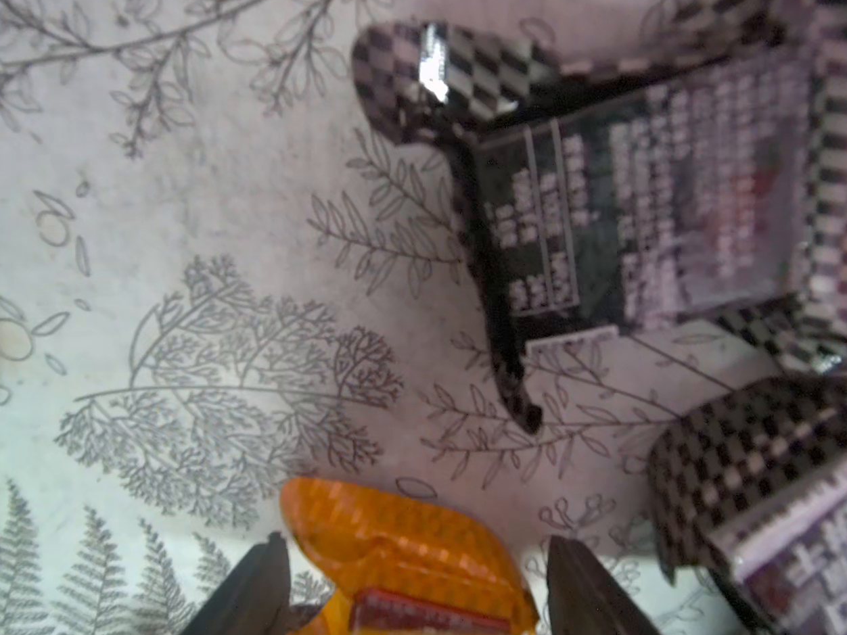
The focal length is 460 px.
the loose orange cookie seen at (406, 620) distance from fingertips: 0.011 m
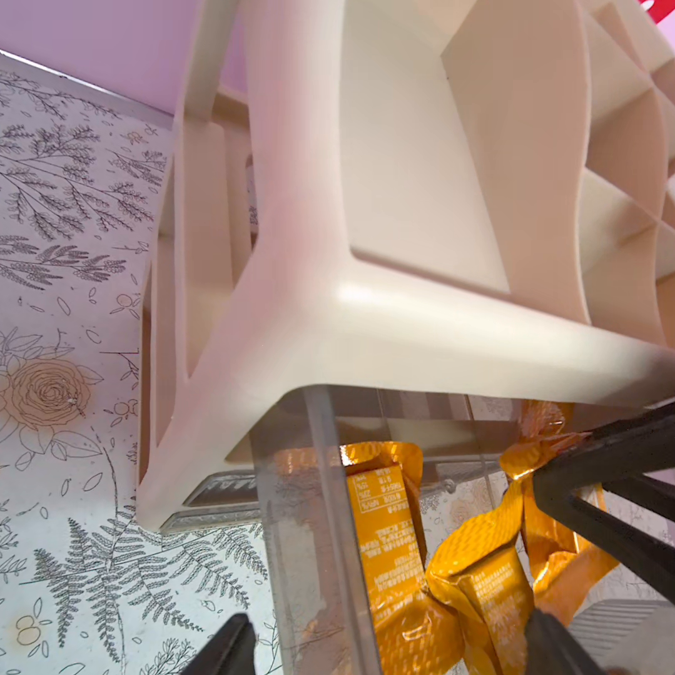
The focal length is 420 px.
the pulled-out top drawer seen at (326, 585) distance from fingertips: 0.020 m
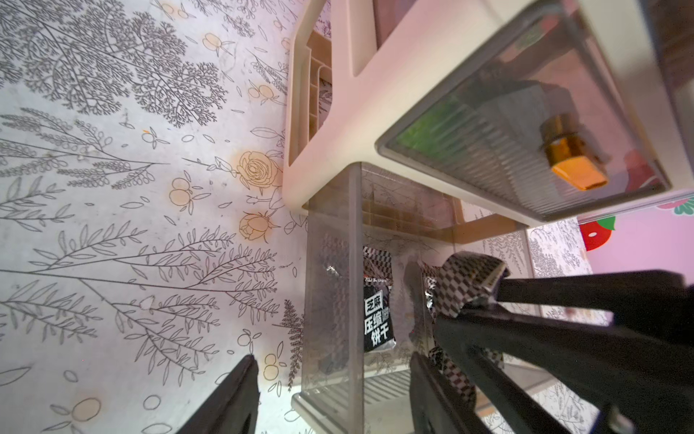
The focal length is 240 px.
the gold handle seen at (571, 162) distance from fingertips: 0.126 m
